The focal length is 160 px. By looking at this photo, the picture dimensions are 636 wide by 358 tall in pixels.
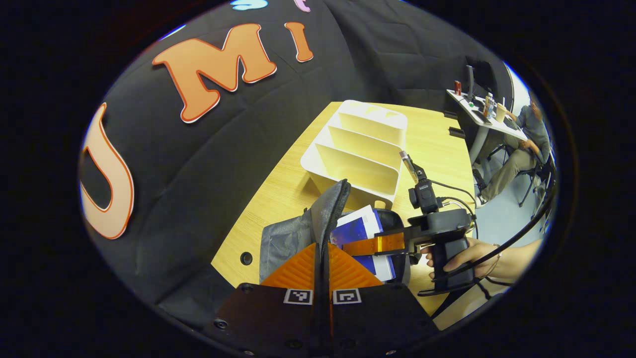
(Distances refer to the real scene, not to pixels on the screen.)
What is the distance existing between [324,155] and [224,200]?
1.231 ft

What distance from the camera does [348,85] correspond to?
32.82 inches

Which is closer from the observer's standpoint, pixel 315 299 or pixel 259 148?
pixel 315 299

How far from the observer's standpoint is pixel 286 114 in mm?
621

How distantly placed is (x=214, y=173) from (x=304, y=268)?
0.45m

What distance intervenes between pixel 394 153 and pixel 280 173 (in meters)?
0.45

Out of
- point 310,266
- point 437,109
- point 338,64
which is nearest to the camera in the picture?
point 310,266

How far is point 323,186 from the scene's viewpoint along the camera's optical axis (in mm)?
442

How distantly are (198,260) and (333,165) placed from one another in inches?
24.82

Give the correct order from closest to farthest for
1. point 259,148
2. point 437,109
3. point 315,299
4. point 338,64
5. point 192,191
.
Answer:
point 315,299
point 192,191
point 259,148
point 338,64
point 437,109

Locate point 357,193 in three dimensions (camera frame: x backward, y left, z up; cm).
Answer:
(-36.0, -9.6, -2.8)

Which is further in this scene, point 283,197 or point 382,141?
point 283,197

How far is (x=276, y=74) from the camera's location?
45.7 cm

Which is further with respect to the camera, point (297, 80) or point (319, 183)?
point (297, 80)

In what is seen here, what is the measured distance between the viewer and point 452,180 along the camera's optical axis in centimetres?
41.0

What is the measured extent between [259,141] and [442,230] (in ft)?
1.95

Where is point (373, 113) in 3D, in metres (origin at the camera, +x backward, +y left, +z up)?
(-0.490, -0.203, 0.278)

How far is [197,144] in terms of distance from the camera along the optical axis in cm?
32.0

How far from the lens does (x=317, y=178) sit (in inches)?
16.19

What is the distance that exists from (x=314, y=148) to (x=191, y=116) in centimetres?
35.5

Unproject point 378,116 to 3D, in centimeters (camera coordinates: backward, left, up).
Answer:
(-48.7, -21.8, 26.7)

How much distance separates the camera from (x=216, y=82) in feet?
0.92

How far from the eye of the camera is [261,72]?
39.5 centimetres
